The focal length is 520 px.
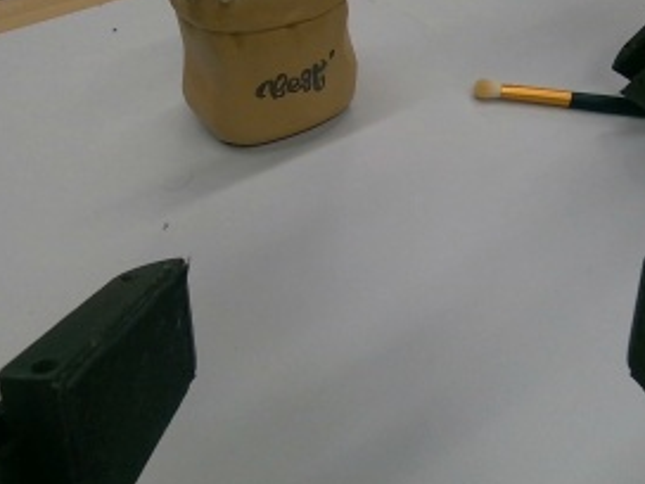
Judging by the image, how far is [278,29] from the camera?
212 millimetres

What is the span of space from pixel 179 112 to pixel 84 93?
60mm

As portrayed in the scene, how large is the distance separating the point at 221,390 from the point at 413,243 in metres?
0.095

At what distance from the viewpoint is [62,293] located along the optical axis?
214 millimetres

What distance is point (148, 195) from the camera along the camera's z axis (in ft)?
0.799

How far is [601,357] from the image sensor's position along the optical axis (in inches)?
6.96

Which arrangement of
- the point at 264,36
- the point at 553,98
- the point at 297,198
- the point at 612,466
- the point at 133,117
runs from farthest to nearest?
1. the point at 133,117
2. the point at 553,98
3. the point at 297,198
4. the point at 264,36
5. the point at 612,466

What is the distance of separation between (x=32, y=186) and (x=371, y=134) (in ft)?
0.538

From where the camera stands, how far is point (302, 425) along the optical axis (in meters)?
0.172

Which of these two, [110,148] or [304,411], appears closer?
[304,411]

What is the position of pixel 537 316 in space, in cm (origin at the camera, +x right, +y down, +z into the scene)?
(8.1, 2.8, 18.9)

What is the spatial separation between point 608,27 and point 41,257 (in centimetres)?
33.1

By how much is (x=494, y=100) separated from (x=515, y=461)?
0.182m

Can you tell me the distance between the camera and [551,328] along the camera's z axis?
185mm

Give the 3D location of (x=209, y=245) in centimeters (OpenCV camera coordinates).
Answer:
(-4.7, 0.2, 22.3)

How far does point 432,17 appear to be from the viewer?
0.319m

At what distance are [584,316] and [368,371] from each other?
84 millimetres

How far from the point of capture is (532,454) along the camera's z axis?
159mm

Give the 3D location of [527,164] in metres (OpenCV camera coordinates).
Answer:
(0.097, -0.036, 0.237)

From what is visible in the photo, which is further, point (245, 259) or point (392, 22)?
point (392, 22)

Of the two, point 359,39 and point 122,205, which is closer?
point 122,205

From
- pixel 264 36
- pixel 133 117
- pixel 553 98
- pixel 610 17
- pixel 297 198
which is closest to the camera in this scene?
pixel 264 36

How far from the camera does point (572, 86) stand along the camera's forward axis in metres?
0.270
